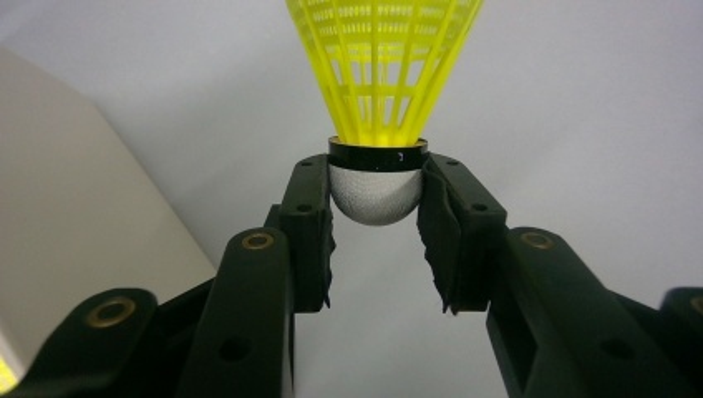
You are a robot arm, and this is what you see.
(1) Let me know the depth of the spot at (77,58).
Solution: Roughly 223 mm.
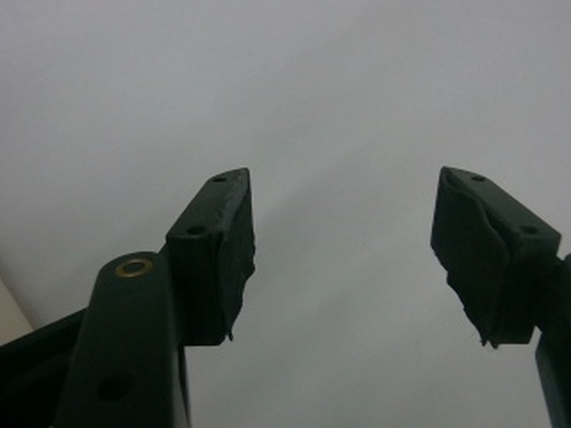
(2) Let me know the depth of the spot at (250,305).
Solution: Roughly 183 mm.
